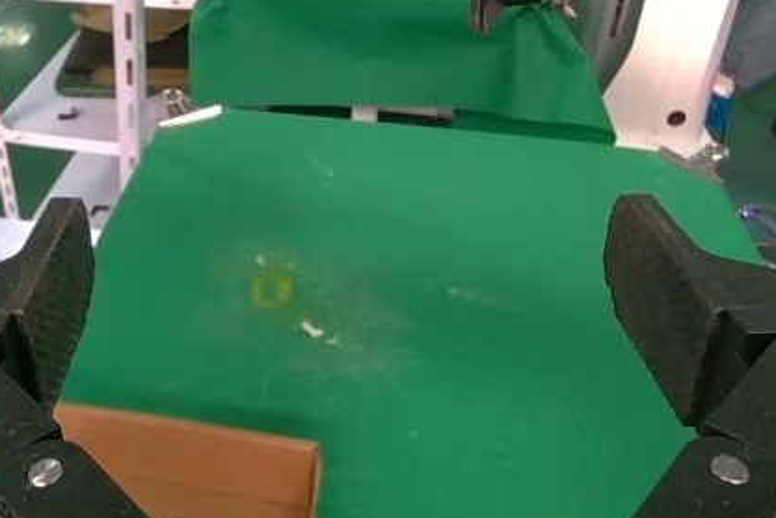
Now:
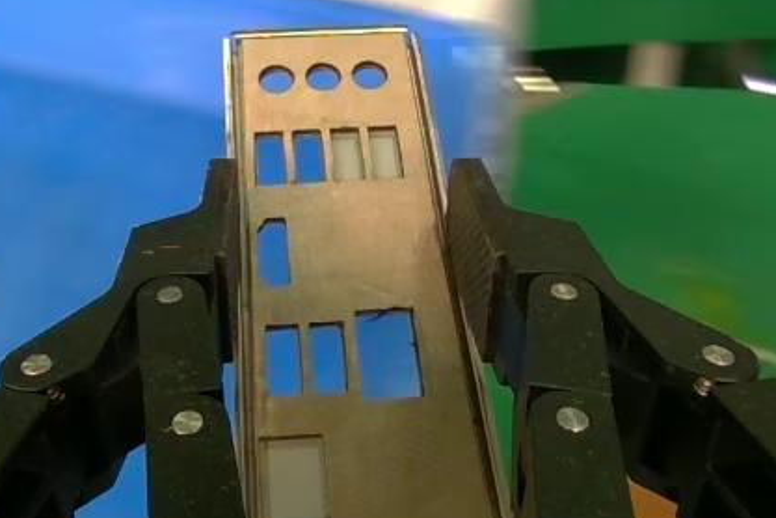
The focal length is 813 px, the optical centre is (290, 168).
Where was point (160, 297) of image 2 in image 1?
on the gripper
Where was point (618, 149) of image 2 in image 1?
[240, 160]
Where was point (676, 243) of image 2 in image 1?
[263, 234]
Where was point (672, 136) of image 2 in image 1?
[290, 152]
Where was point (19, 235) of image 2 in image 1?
out of view
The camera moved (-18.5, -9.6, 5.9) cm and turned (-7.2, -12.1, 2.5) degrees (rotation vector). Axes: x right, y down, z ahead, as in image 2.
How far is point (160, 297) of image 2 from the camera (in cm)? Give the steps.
Same point in image 1: it moves with the camera, so can't triangulate
Depth by eye ≈ 11.6 cm
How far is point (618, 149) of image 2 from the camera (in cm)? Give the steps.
Same point in image 1: (240, 160)
Lens distortion: small
Corrected for the turn = (240, 160) rotated by (7.2, 12.1, -2.5) degrees = (411, 55)
Shift in x = 411 - 618 = -207 px
Pixels from centre = 411 - 290 = 121 px
Depth = (focal length × move right - pixels from centre × move ahead) / shift = (813 × (-18.5) - 121 × 5.9) / (-207) = (-15040.5 - 713.9) / (-207) = -15754.4 / (-207) = 76.1 cm
